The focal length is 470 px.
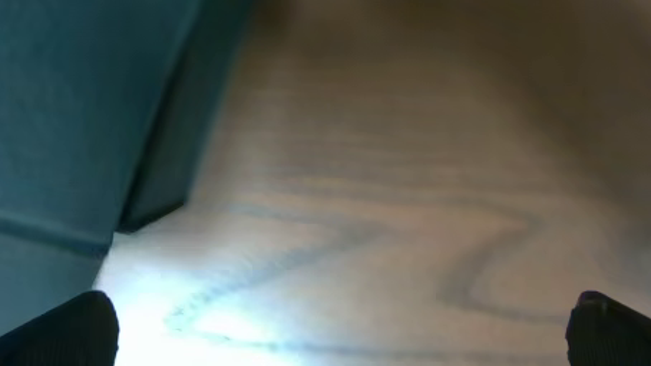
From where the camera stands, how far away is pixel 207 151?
0.756 ft

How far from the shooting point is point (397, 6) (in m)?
0.234

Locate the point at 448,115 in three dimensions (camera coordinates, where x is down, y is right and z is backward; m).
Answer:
(-0.035, 0.064, -0.239)

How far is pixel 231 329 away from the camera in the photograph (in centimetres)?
23.7

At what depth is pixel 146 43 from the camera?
0.727ft

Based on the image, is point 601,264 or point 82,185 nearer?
point 82,185

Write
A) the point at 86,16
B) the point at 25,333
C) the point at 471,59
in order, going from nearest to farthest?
the point at 25,333 → the point at 86,16 → the point at 471,59

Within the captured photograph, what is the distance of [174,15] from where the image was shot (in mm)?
222

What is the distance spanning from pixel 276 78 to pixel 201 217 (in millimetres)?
78

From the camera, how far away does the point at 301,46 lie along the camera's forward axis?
23.1 centimetres

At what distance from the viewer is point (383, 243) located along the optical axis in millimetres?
240

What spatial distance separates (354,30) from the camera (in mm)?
233

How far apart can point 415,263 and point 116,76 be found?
0.174m

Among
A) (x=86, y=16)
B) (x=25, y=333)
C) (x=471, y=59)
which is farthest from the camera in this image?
(x=471, y=59)

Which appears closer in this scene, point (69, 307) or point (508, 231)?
point (69, 307)

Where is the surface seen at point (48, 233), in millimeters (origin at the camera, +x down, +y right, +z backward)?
(24, -132, -226)

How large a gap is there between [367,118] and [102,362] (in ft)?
0.557

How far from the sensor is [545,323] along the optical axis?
0.820 feet

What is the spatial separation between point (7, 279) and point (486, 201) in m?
0.239

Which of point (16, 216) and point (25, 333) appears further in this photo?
point (16, 216)

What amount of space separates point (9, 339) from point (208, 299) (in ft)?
0.539

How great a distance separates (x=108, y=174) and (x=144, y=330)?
0.256ft

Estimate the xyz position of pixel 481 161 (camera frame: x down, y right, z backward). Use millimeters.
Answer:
(-11, 82, -242)
